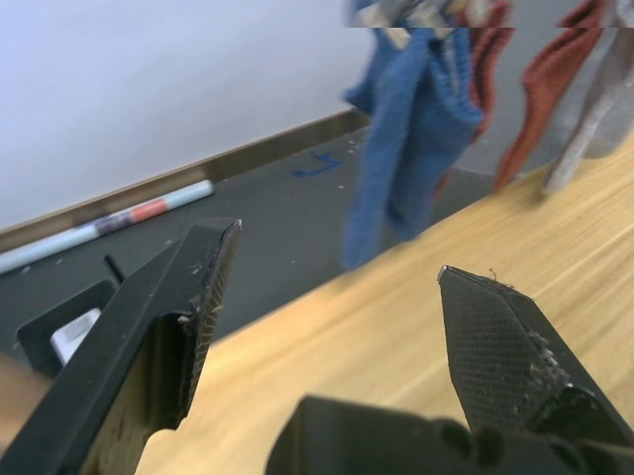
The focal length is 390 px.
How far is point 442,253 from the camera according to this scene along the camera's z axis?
1.056 feet

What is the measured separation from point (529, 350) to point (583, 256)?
0.943 ft

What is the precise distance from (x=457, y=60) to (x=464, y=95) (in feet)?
0.056

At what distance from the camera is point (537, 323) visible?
7.2cm

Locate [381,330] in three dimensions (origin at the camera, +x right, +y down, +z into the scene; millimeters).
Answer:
(48, 68, 289)

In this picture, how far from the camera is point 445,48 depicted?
190mm

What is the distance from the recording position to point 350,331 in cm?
29.2

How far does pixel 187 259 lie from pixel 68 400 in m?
0.028

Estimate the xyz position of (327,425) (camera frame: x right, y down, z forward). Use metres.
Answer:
(0.002, 0.032, 0.067)

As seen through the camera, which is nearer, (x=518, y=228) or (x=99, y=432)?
(x=99, y=432)

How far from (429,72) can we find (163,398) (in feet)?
0.614

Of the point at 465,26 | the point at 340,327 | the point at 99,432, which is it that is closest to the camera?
the point at 99,432

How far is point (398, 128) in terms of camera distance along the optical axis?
0.689 feet

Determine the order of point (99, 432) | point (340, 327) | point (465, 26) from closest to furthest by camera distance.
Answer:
point (99, 432), point (465, 26), point (340, 327)

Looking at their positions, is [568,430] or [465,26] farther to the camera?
[465,26]

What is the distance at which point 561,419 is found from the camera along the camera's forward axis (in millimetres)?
62

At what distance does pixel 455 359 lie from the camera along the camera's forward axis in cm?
9.2

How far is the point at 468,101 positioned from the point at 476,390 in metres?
0.160

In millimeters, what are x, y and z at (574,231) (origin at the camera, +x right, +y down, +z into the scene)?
(210, -6, 312)

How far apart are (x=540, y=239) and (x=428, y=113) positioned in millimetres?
177

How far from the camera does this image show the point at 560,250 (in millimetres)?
305

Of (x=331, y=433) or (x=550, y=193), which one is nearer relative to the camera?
(x=331, y=433)

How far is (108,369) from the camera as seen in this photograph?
0.056 metres
